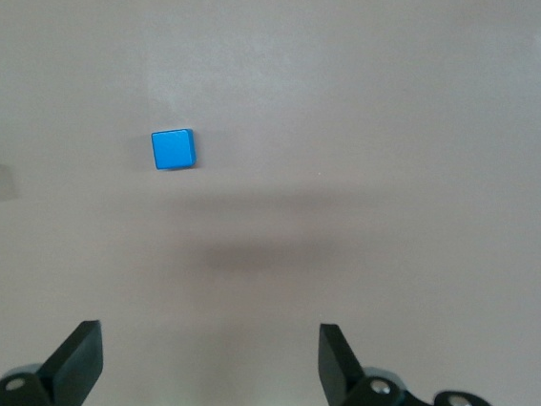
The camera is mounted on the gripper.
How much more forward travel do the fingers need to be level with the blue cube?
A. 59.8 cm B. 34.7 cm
B
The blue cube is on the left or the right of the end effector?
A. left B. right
A
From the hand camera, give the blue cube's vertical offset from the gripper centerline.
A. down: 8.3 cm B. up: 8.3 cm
B
